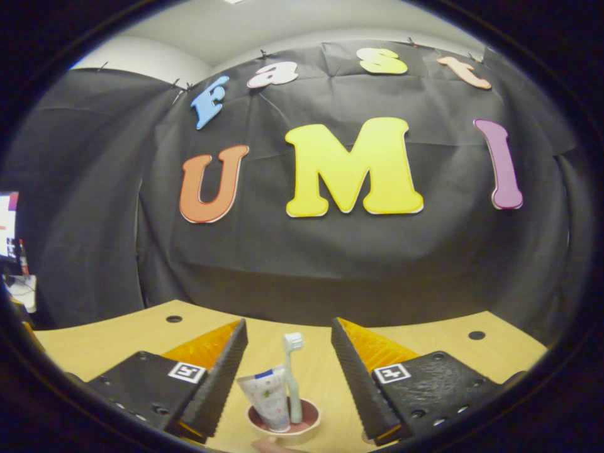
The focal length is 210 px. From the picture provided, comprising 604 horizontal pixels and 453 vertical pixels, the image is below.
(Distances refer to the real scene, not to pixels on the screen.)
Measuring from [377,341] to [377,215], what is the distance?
0.429 meters

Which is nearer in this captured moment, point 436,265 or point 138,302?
point 436,265

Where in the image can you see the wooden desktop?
(108, 352)

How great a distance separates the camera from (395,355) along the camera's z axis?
0.255 feet

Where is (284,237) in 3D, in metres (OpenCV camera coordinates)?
(-0.047, 0.034, 0.554)

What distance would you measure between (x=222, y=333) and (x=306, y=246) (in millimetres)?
423

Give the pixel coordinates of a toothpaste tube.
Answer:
(268, 397)

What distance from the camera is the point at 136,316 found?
45.6 cm

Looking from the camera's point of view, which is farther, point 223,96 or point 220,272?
point 223,96

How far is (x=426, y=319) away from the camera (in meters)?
0.436

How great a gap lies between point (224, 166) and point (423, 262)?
2.339 feet

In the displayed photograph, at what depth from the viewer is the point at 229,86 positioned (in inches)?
28.67

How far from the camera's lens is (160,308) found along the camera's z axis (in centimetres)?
55.7

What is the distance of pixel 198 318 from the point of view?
537 millimetres

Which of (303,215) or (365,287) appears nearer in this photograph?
(365,287)

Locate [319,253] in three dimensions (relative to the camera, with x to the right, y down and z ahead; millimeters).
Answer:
(45, 80, 518)

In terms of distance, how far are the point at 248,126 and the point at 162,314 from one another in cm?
83.6

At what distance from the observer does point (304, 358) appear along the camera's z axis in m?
0.368

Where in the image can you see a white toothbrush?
[295,404]

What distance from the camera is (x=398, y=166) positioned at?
18.47 inches
